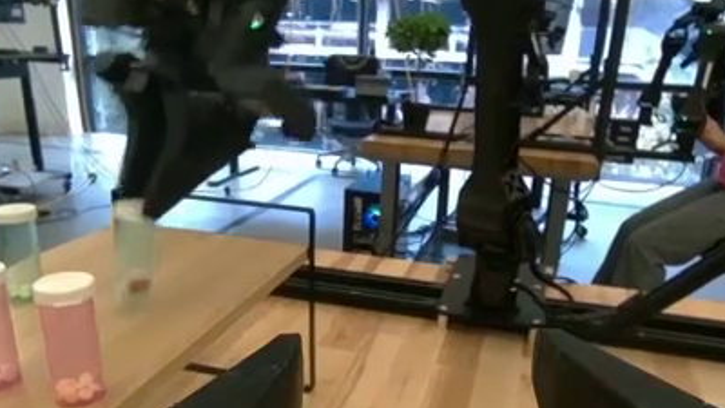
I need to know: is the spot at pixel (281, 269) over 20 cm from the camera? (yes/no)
Yes.

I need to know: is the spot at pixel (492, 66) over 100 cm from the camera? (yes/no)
No.

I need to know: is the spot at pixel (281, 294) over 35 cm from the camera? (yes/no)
Yes.

